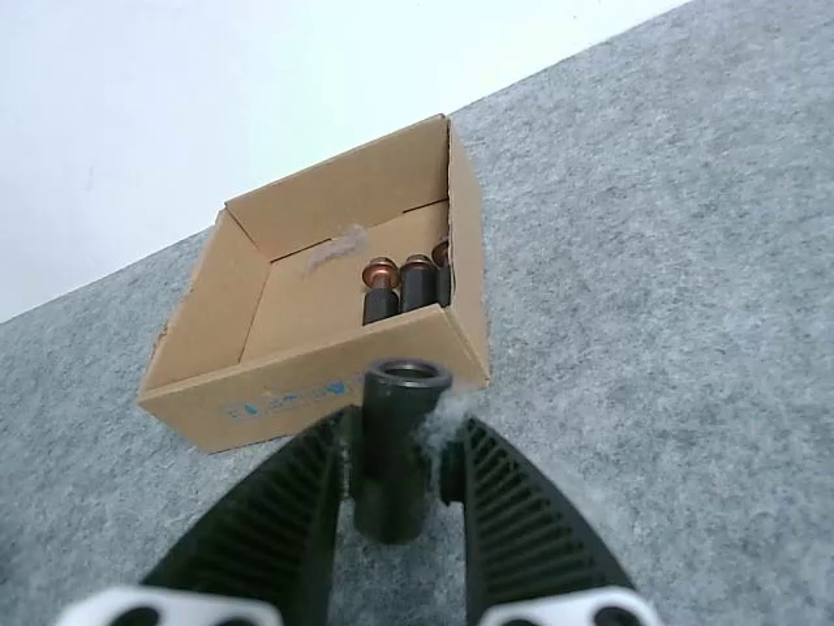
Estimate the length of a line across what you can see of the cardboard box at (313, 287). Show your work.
Physical size: about 15.6 cm
Endpoints: (167, 324), (481, 245)
Apparent size = sqrt((481 - 167)^2 + (324 - 245)^2) = 324 px
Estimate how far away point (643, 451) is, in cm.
19.2
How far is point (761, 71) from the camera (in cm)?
29.6
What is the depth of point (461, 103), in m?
0.430
